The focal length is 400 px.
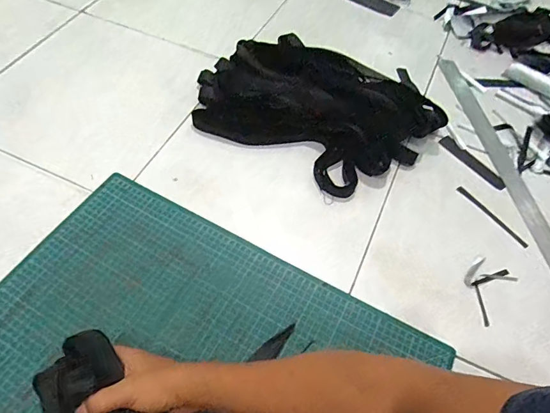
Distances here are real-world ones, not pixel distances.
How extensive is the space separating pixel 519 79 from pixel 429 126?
284 millimetres

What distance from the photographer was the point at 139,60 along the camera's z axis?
0.844m

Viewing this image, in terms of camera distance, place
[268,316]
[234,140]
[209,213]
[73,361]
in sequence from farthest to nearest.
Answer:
[234,140], [209,213], [268,316], [73,361]

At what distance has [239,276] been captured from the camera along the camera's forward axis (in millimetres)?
587

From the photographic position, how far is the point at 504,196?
26.79 inches

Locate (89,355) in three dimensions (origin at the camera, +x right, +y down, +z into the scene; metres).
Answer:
(-0.200, 0.160, 0.433)

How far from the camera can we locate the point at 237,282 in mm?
581

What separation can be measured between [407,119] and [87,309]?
1.983 ft

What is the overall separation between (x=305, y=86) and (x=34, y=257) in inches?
20.94

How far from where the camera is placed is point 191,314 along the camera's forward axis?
0.552 meters

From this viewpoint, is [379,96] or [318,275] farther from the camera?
[379,96]

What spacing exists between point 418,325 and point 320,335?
141 millimetres

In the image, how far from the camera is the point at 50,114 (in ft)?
2.469

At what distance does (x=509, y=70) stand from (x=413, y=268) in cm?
53.1

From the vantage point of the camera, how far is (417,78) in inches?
33.09

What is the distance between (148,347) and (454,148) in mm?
616

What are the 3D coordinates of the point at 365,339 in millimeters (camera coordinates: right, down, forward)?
(124, 183, 547)

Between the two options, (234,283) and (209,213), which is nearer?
(234,283)

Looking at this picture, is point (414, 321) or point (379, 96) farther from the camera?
point (379, 96)

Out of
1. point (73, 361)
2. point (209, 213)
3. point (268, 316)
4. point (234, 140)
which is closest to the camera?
point (73, 361)

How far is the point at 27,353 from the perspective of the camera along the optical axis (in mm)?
518

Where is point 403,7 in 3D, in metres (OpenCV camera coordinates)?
(0.312, -0.481, 0.966)

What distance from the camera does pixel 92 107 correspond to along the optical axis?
769 mm
